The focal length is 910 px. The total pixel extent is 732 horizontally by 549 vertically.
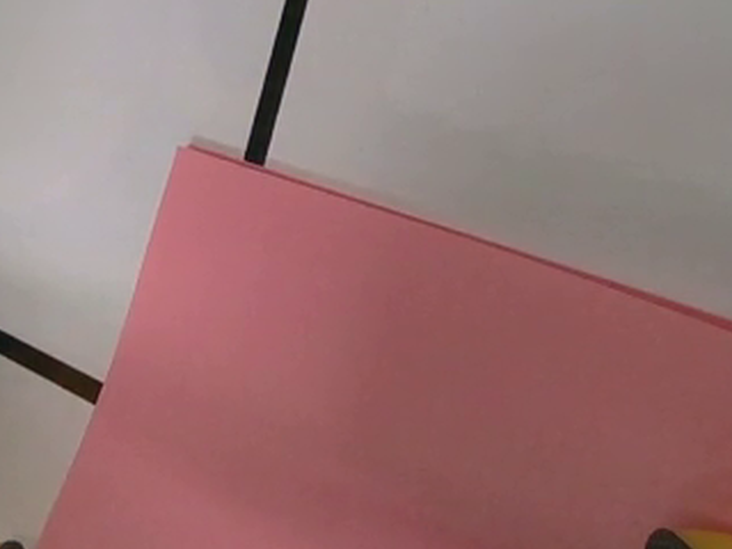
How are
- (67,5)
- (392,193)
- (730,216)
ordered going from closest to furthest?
(730,216), (392,193), (67,5)

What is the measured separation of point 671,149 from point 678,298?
16mm

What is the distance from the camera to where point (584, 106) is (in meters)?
0.105

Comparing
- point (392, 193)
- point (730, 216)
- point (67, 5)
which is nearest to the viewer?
point (730, 216)

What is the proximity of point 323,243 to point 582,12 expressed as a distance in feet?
0.142

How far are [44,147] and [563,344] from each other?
0.096 m

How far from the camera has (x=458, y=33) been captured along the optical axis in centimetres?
11.4

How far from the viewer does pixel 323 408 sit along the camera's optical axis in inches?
4.66

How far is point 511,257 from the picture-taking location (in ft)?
0.354

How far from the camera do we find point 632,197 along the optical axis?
4.00 inches

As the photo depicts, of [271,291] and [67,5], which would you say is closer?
[271,291]

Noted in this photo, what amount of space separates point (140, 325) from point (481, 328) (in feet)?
0.180

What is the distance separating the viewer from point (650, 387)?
99 mm

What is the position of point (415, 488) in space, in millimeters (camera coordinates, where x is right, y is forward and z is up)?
(6, 111, -26)

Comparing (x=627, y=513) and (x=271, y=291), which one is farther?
(x=271, y=291)

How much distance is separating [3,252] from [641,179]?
109 millimetres

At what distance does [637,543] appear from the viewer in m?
0.099

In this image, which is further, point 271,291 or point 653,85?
point 271,291

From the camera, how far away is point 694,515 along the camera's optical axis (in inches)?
3.79

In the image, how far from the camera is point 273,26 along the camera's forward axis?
12.8 centimetres

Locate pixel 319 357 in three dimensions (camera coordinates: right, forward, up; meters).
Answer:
(-0.006, 0.119, -0.011)

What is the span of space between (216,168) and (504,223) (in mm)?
45

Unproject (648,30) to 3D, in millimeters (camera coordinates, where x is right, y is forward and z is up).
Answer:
(31, 102, 27)
